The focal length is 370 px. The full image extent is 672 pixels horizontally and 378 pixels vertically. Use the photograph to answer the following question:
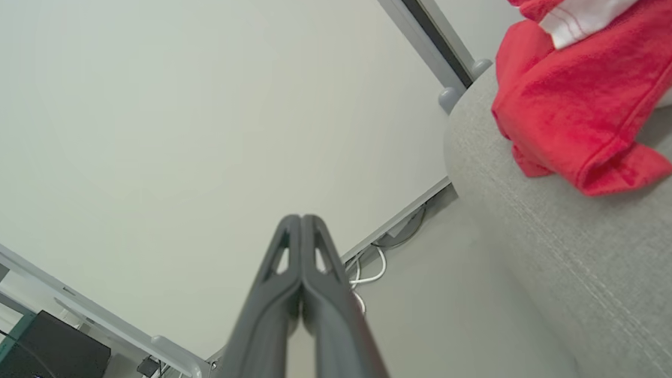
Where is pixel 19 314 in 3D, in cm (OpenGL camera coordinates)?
(-176.3, -69.7, -183.2)

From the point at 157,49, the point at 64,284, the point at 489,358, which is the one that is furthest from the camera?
the point at 64,284

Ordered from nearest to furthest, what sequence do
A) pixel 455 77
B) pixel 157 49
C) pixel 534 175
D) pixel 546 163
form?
pixel 546 163, pixel 534 175, pixel 157 49, pixel 455 77

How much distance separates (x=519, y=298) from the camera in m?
0.619

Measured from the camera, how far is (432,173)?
829 millimetres

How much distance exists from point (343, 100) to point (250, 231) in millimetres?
363

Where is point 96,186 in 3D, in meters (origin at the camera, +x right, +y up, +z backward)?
(-0.519, 0.006, -0.751)

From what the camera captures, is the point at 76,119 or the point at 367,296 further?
the point at 367,296

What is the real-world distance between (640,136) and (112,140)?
0.800 metres

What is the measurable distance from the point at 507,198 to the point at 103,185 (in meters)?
0.777

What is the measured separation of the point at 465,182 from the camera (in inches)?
16.08

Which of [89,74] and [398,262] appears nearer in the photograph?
[89,74]

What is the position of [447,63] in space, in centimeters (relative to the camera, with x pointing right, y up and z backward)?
(21.0, 23.9, -73.4)

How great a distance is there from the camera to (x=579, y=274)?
0.767 feet

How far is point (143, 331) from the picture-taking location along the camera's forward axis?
949 millimetres

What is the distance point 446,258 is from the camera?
0.788m

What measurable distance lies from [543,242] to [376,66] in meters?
0.526

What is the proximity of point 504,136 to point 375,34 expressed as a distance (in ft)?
1.460

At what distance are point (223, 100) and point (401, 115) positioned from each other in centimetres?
35.3

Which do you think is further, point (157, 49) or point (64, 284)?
point (64, 284)

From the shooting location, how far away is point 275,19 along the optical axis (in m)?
0.655

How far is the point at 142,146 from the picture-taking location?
725mm

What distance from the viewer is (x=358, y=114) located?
75.1 centimetres
